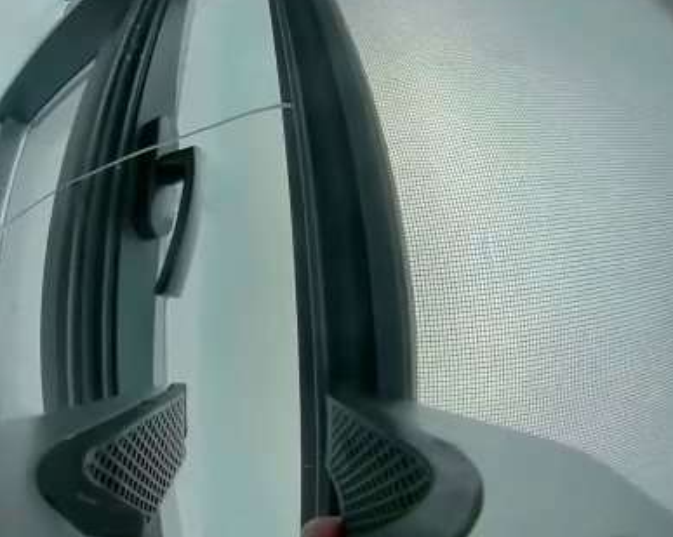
(1) Where in the image can you see any bar?
Solution: (346, 251)
